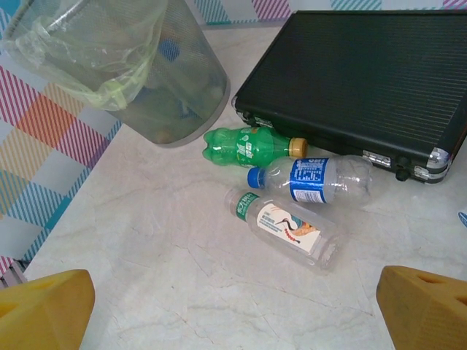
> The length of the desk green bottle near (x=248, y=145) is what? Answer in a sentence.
My estimate is 6.1 inches.
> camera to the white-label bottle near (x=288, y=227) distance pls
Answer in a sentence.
I'd say 12.6 inches.
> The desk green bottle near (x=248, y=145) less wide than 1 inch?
no
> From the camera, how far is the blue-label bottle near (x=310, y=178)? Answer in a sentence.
It's 13.4 inches away.
